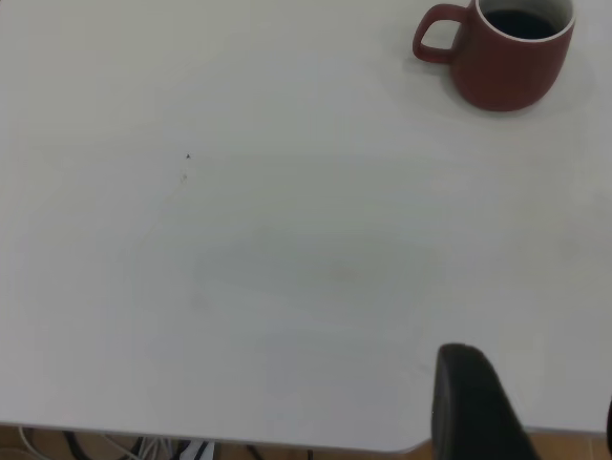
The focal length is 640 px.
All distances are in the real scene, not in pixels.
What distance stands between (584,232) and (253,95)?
318mm

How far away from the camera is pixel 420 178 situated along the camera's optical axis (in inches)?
22.21

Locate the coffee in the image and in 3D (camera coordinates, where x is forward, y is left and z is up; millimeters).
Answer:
(520, 23), at (583, -191, 184)

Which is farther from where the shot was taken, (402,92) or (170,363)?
(402,92)

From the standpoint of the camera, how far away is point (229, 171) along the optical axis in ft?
1.882

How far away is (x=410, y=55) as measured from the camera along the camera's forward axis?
2.067ft

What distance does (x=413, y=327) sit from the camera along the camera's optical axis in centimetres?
50.0

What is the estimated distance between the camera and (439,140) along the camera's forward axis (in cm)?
58.2

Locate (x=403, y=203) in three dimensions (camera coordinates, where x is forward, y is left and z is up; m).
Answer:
(0.553, -0.084, 0.023)

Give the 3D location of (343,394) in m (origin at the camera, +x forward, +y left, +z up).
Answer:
(0.477, -0.028, -0.122)

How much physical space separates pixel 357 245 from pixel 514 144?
0.174 metres

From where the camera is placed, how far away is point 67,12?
0.671 metres

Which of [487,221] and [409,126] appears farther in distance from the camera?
[409,126]

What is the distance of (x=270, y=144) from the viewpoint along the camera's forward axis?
58.6 centimetres

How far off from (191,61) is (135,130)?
0.308ft

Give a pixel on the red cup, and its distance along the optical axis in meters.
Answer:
(507, 47), 0.530 meters

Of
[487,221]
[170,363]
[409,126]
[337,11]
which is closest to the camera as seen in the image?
[170,363]

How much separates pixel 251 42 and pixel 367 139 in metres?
0.162

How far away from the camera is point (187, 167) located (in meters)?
0.577
